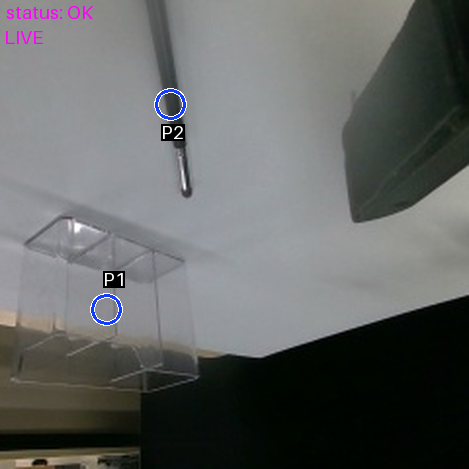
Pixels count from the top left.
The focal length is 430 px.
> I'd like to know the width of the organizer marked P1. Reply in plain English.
Best guess: 131 mm.
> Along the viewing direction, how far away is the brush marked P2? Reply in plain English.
210 mm or so.
